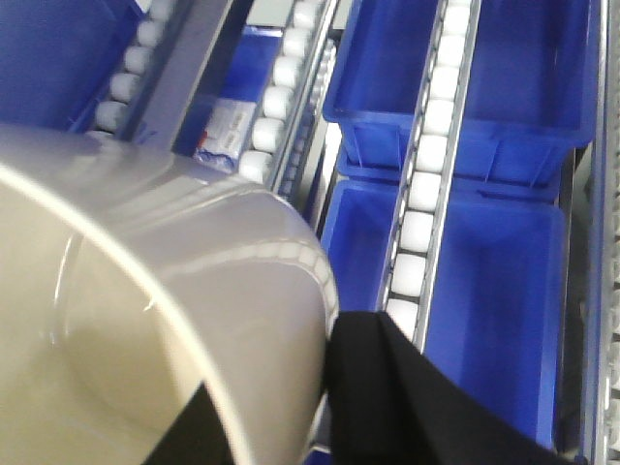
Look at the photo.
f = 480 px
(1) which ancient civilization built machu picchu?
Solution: the inca built it in the 15th century.
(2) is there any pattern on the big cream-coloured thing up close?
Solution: no, it looks plain and smooth, with just some soft shiny patches.
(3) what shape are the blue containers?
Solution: they're rectangular with an open top.
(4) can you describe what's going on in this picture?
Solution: a big, blurry, cream-coloured curved thing fills the lower left, right up close to the camera, with something dark beside it. behind it are blue plastic bins, separated by metal rails lined with white rollers.
(5) Looking at this photo, what's the depth of the bin at (175,292)?
Solution: 2.6 inches
